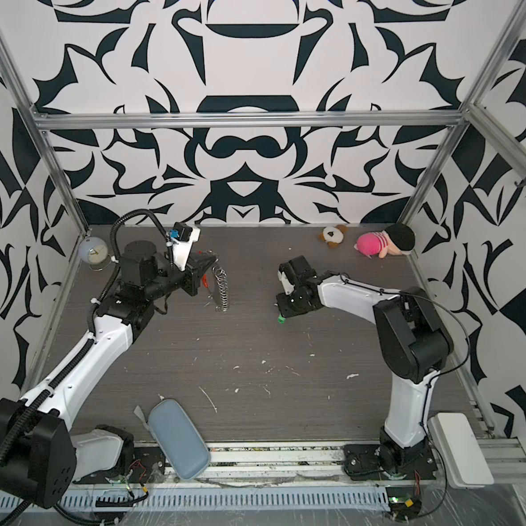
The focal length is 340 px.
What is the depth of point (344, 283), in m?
0.68
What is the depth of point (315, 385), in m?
0.88
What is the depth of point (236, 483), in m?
0.74
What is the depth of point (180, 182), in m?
1.14
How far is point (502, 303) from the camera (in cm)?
83.0
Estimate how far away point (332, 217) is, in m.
1.28
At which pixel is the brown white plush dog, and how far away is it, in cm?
(332, 236), 118.3 cm
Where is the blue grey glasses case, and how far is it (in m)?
(172, 426), 0.781 m
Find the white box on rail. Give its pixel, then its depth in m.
(464, 464), 0.706 m
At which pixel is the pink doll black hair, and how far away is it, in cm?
(397, 238), 112.0 cm
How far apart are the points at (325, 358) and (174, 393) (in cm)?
41.0
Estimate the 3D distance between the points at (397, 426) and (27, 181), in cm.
109.0
